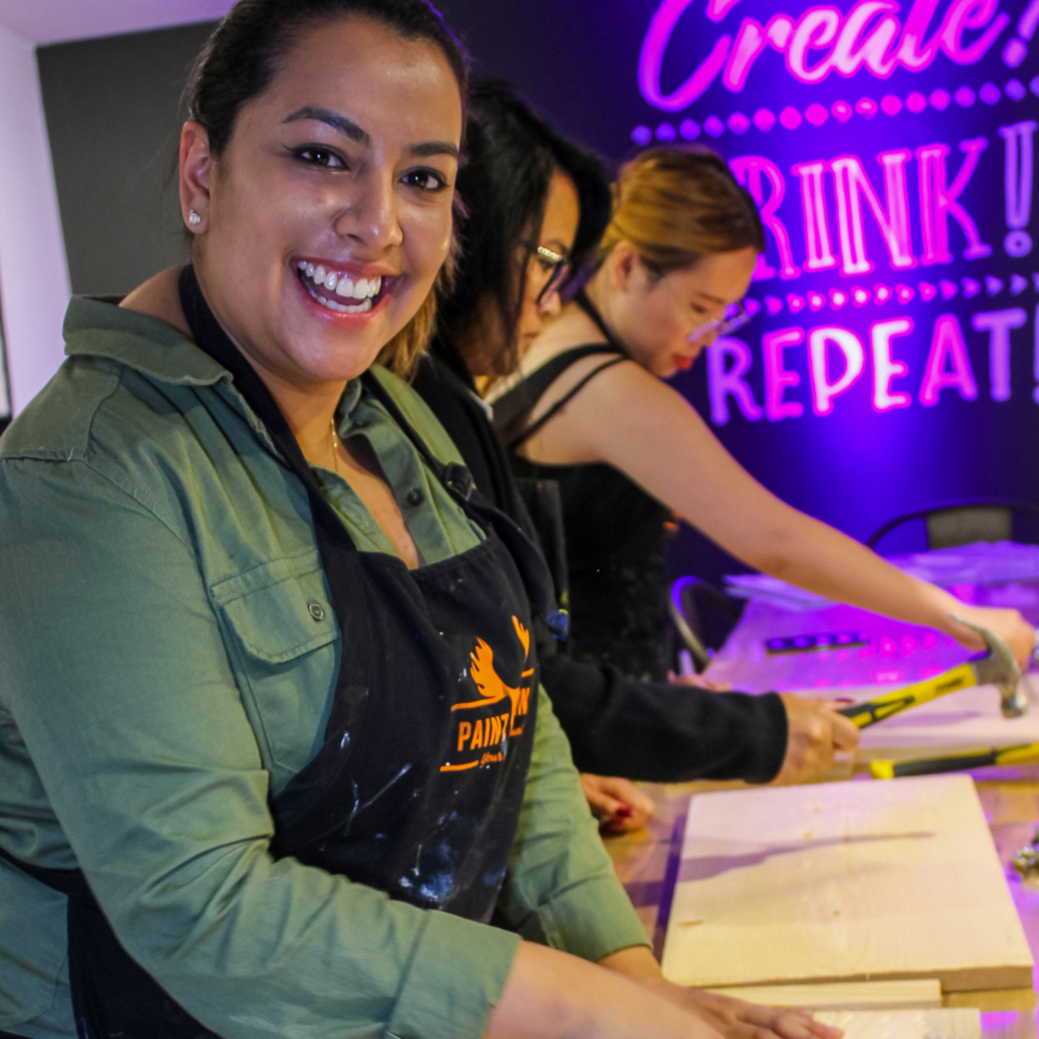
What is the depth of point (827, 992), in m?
0.92
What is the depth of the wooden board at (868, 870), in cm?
107.1
